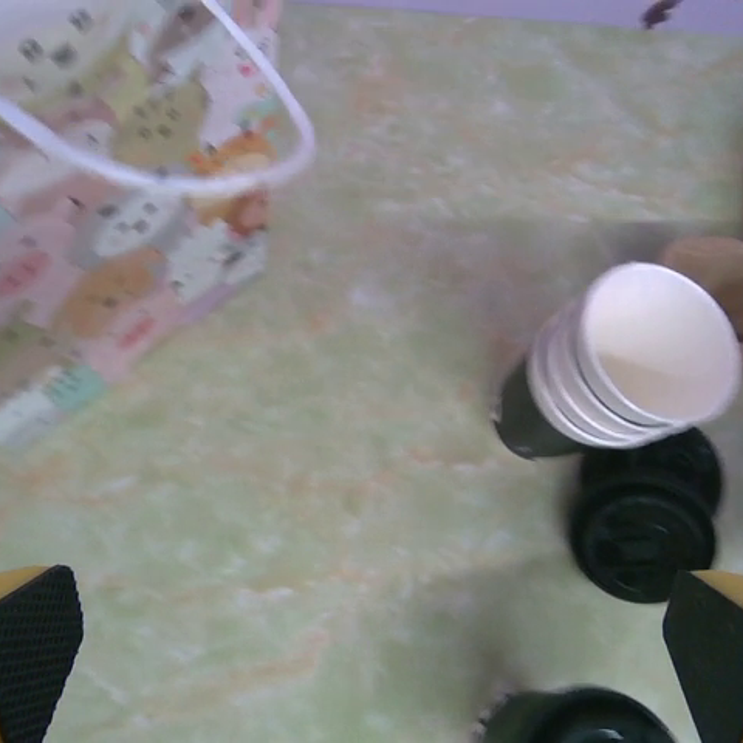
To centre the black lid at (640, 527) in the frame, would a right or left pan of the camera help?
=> right
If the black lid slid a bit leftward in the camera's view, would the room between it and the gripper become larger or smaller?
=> smaller
